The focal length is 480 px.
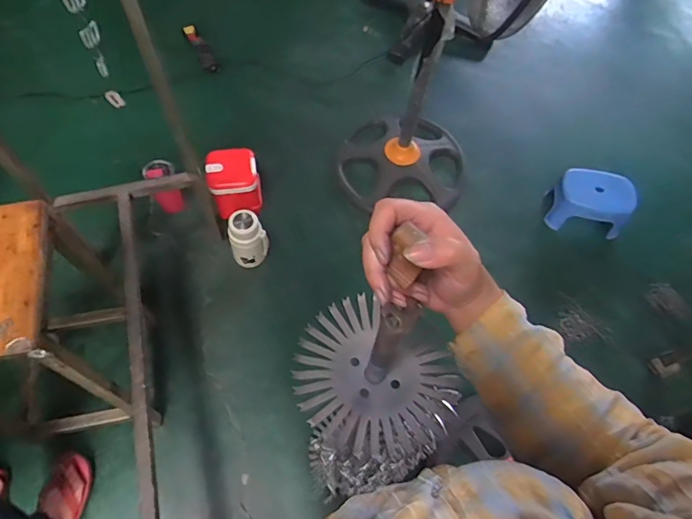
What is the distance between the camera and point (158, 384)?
4.399ft

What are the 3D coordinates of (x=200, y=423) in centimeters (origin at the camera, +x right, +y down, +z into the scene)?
(-39.4, 44.2, 129.3)

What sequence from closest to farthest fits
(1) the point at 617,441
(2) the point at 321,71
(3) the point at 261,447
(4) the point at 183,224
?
(1) the point at 617,441 → (3) the point at 261,447 → (4) the point at 183,224 → (2) the point at 321,71

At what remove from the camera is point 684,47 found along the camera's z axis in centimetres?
204.4

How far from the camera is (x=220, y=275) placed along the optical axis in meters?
1.510

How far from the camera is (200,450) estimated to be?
1.261 meters

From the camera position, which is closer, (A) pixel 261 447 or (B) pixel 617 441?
(B) pixel 617 441

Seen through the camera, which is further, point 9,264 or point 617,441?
point 9,264

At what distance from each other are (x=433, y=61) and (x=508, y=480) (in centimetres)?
120.5

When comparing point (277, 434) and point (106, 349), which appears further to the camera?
point (106, 349)

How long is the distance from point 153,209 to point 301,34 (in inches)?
44.70

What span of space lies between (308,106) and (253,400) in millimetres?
1246

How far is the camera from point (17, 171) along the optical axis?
109.5 cm

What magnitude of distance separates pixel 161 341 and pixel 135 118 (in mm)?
812

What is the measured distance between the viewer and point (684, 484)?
28.4 centimetres

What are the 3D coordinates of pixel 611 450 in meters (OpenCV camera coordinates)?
(0.195, 0.140, 0.352)

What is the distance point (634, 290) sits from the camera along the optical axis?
4.931 feet

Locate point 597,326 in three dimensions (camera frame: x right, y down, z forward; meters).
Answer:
(0.768, 0.205, 1.460)

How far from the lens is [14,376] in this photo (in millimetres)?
1184

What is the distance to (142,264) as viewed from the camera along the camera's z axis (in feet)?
5.017

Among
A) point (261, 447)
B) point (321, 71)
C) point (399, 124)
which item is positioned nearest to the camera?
point (261, 447)

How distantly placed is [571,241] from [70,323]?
1535 millimetres

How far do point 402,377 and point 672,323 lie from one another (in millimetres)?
1259
